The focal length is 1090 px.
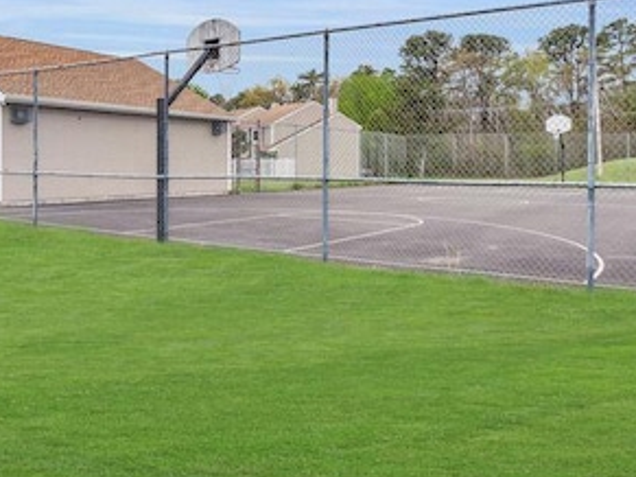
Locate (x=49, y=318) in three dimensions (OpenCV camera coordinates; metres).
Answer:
(-2.51, 0.74, 10.18)

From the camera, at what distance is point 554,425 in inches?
226

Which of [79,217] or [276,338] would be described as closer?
[276,338]

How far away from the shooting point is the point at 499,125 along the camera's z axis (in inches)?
506

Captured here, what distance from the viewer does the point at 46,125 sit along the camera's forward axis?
28.8 metres

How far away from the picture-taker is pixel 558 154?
12634 mm

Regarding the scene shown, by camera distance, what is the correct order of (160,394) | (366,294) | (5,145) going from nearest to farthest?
(160,394)
(366,294)
(5,145)

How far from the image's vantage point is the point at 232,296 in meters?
11.3

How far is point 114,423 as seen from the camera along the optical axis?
5733mm

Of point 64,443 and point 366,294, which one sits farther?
point 366,294

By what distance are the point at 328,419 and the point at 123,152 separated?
86.6 feet

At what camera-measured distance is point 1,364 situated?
7713mm

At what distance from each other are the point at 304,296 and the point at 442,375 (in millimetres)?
4248

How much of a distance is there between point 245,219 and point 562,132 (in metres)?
10.0

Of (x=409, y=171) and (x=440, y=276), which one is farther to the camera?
(x=409, y=171)

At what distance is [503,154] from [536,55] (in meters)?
1.29

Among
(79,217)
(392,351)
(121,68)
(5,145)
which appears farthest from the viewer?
(121,68)

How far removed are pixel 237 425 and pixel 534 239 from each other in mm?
12995

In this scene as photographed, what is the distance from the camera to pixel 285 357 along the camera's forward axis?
26.0ft

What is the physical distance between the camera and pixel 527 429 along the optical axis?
5.64 metres

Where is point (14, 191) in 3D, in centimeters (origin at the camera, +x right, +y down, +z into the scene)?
(-785, -121, 2793)

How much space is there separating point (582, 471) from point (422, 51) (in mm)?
8885

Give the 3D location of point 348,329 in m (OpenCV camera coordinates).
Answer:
(0.26, 0.76, 9.37)
